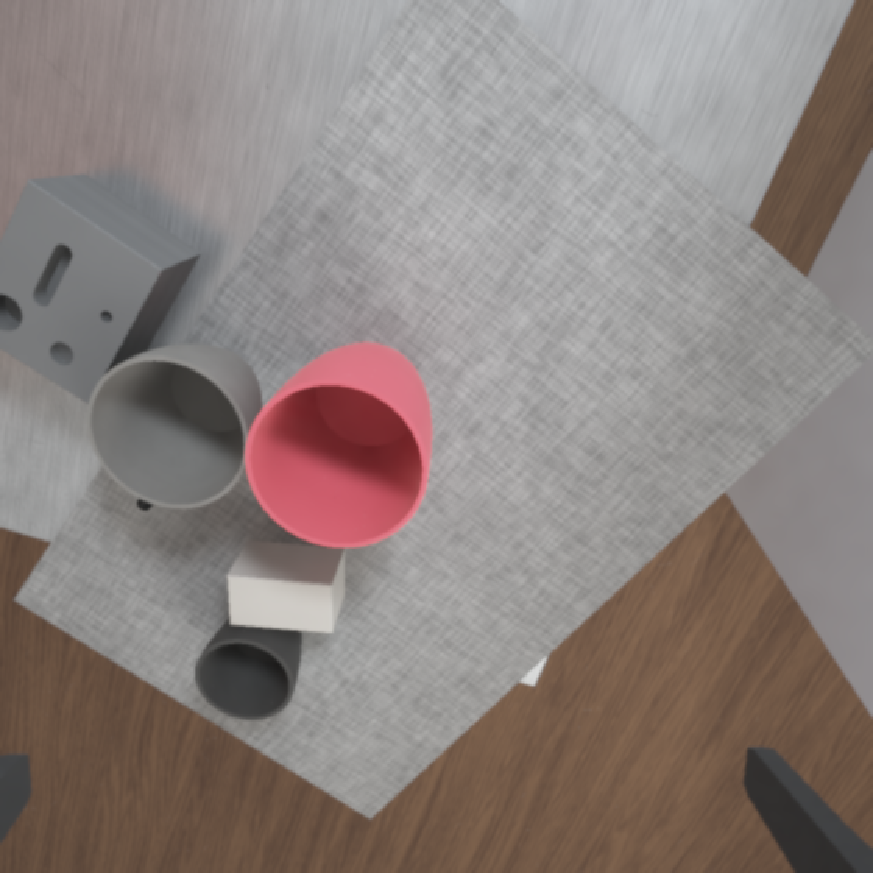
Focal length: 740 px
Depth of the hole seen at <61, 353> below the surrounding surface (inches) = 0.3
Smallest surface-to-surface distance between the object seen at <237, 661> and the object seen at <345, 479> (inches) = 4.9
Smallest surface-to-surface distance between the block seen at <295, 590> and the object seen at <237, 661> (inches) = 0.2
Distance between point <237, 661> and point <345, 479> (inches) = 7.5
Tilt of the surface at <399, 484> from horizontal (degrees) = 86
